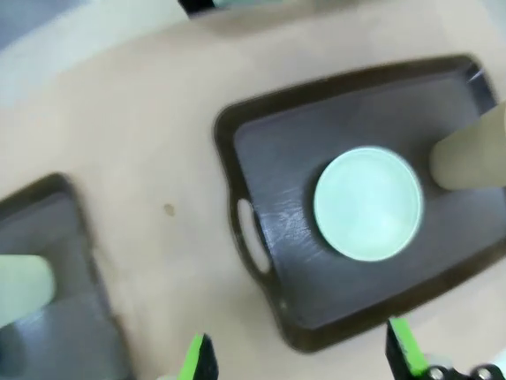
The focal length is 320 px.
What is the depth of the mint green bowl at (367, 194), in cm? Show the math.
True span ≈ 13.7 cm
Opposite edges: (368, 147), (368, 261)
Span in pixels = 261 − 147 = 114 px
Distance = focal length × true span / span in pixels = 320 × 13.7 / 114 = 38.5 cm
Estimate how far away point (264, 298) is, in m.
0.353
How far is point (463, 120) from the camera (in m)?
0.416
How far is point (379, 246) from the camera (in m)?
0.372
